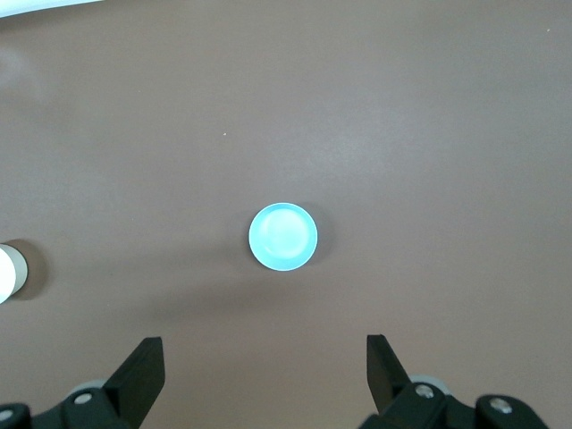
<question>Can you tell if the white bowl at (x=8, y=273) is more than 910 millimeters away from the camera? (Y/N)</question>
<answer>N</answer>
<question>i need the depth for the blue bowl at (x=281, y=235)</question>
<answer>Approx. 644 millimeters</answer>
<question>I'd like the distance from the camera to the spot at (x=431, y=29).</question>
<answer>Approx. 614 millimeters</answer>
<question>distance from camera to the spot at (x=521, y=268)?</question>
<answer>Approx. 642 millimeters</answer>
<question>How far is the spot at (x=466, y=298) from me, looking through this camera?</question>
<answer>Approx. 649 millimeters</answer>
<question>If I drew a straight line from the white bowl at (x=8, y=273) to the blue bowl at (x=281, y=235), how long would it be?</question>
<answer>Approx. 495 millimeters</answer>
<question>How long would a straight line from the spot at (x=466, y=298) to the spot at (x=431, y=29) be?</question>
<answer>Approx. 497 millimeters</answer>
